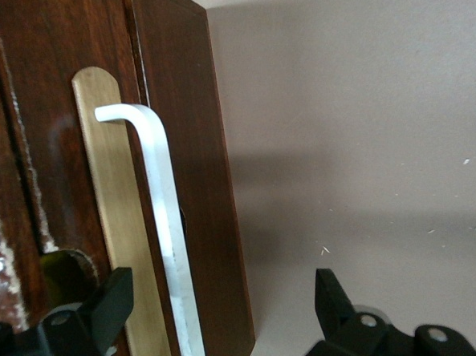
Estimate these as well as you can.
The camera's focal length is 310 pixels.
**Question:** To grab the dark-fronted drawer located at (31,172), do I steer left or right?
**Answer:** left

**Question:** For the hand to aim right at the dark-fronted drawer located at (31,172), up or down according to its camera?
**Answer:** up

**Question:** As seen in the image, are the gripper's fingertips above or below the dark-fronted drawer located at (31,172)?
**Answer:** below

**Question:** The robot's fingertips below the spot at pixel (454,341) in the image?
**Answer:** no

